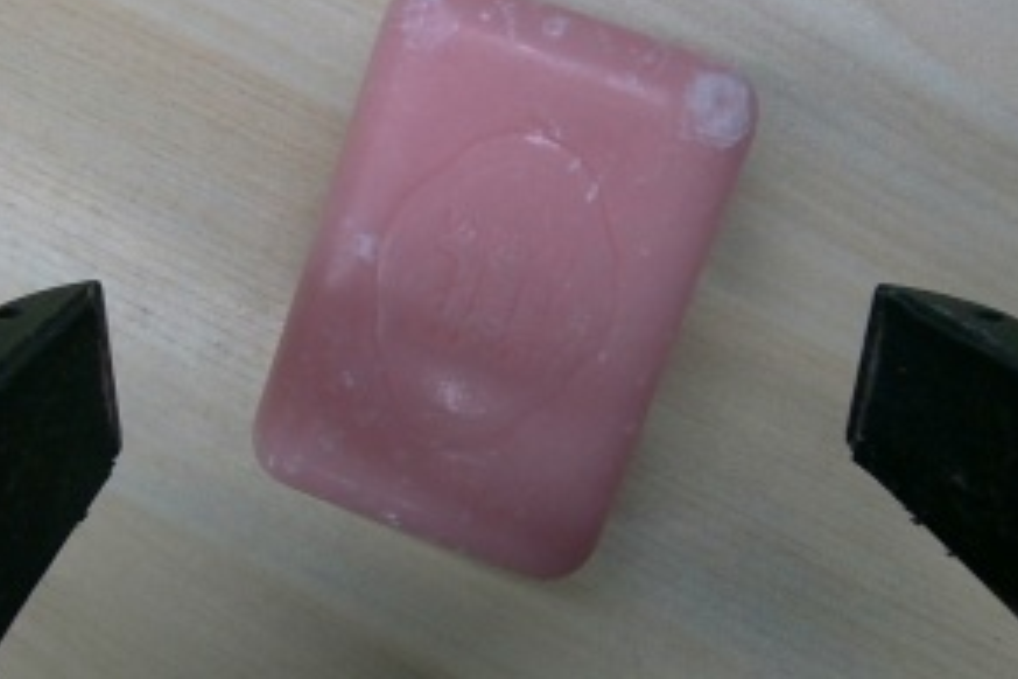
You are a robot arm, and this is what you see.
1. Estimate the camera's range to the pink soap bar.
10.0 centimetres
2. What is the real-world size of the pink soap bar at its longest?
7.5 centimetres
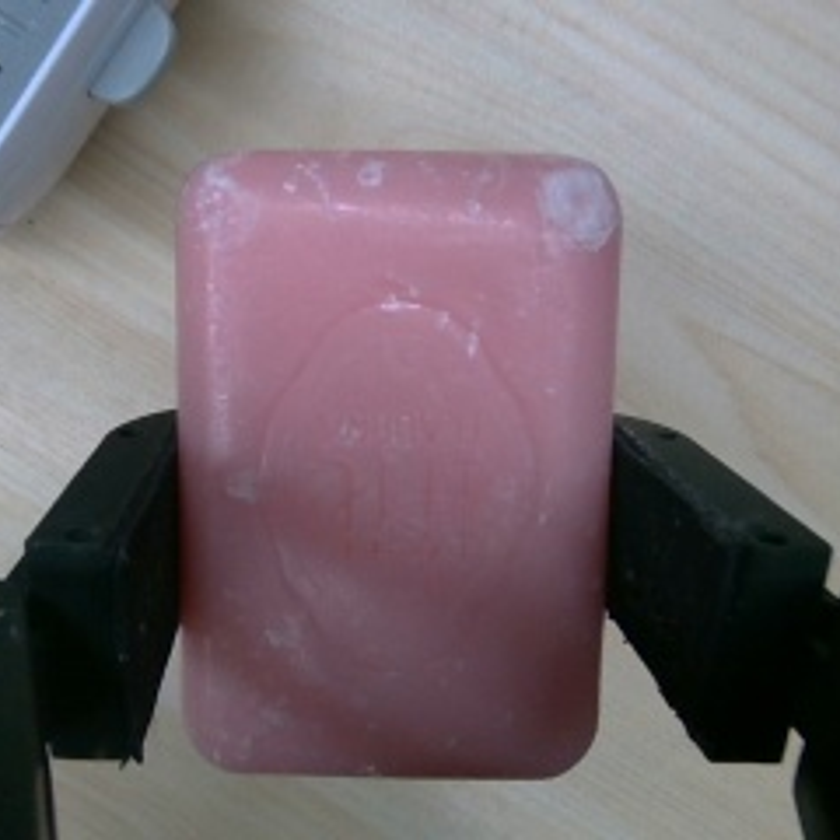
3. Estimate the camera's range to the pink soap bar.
8.1 centimetres
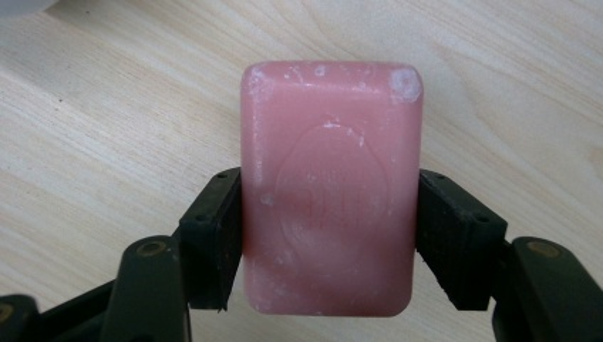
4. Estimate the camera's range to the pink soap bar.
8.0 centimetres
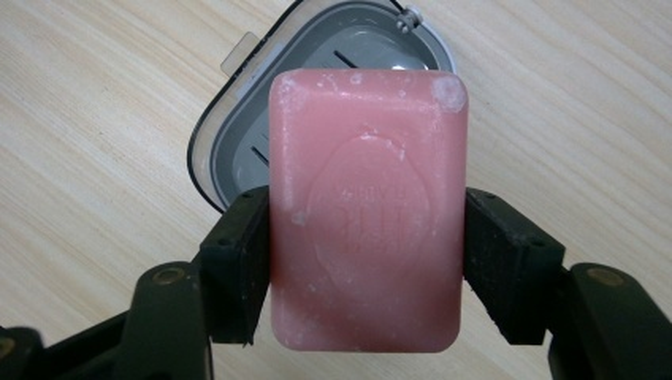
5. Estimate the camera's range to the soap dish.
19.1 centimetres
